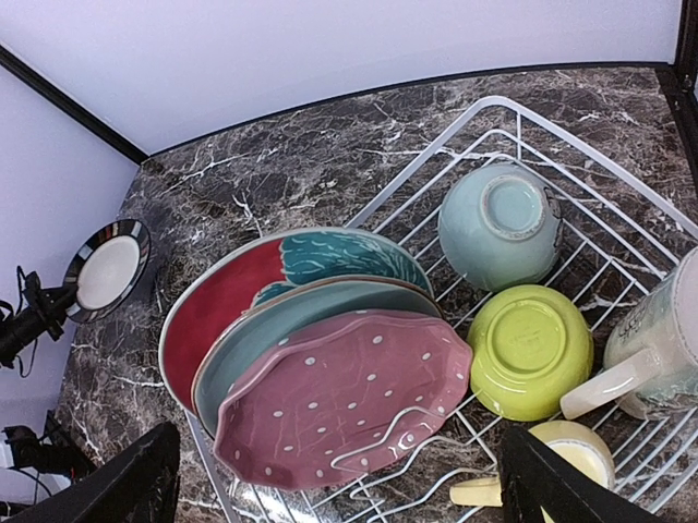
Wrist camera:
the lime-green bowl at (529, 337) side relative to gripper (left/right): Right.
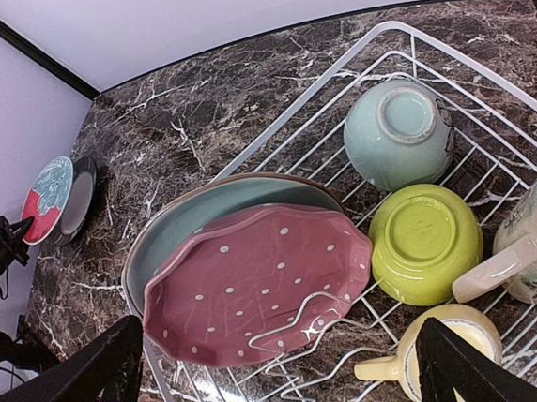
the pink dotted plate at (235, 284) side relative to gripper (left/right): Left.
